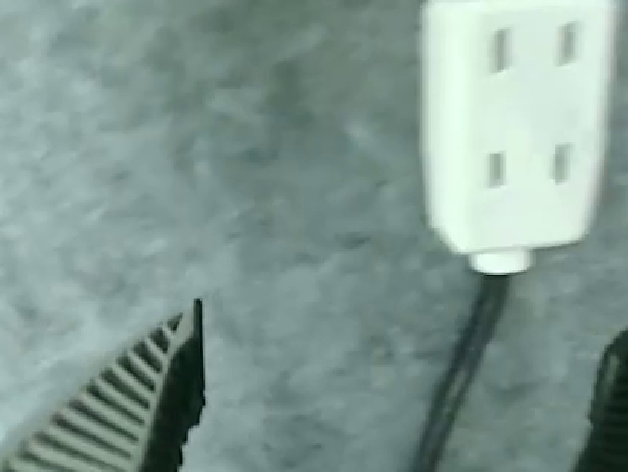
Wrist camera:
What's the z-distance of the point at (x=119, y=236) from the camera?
13.7 cm.
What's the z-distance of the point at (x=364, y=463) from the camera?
17.0 cm.
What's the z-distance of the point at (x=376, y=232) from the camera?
14.1 cm.
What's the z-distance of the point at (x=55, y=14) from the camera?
11.6 cm.
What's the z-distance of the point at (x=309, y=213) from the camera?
13.8 cm.
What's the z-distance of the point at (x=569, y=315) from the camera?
15.3 cm.
